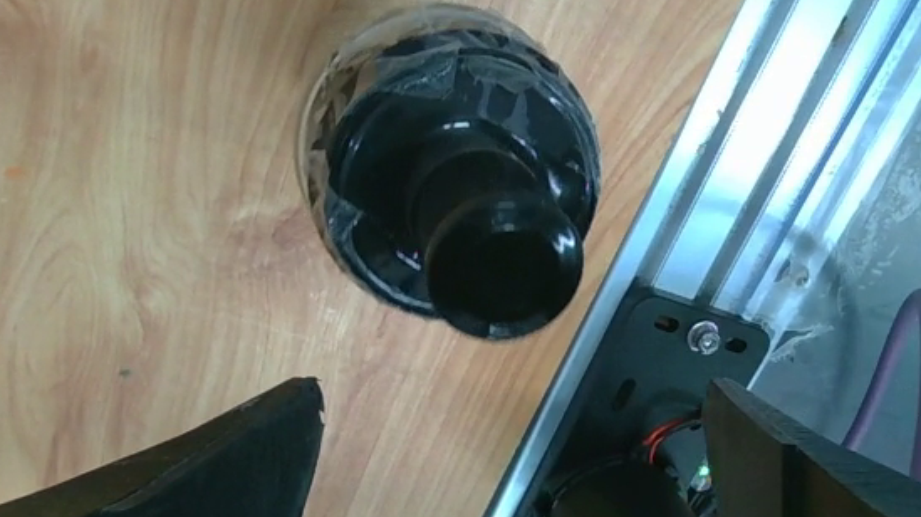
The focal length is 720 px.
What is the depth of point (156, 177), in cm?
22.4
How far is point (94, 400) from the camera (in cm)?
25.0
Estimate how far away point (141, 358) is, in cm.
24.8
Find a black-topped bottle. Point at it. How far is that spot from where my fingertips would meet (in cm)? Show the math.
Where the fingertips would meet: pixel (509, 398), depth ≈ 14.9 cm
Black-topped bottle: pixel (448, 146), depth ≈ 12.6 cm
Ahead = object depth − fingertip depth = 12.6 − 14.9 = -2.3 cm
Right of the fingertips ≈ -1.0 cm
Down from the fingertips ≈ -4.7 cm
Straight-line distance = √(ahead² + right² + down²) = √((-2.3)² + (-1.0)² + (-4.7)²) = 5.3 cm
